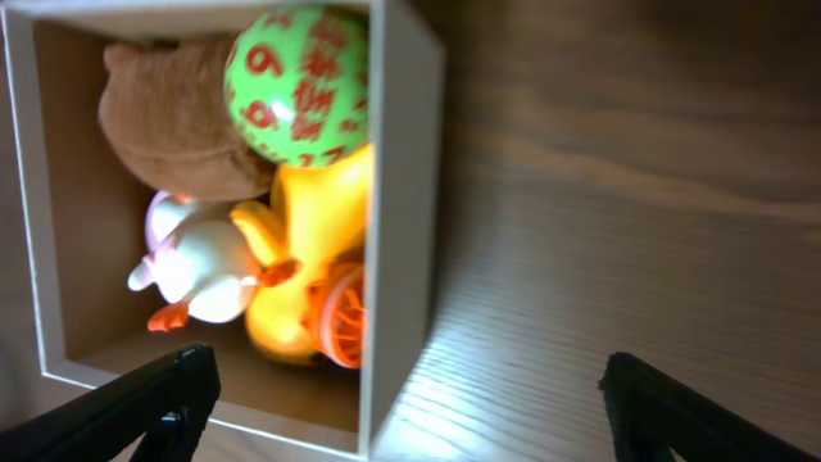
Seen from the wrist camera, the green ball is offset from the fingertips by 3.9 centimetres to the left.
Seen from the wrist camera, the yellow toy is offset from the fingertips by 5.1 centimetres to the left.
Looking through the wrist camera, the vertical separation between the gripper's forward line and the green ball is 6.5 centimetres up.
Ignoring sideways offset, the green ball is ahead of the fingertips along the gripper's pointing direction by 8.6 centimetres.
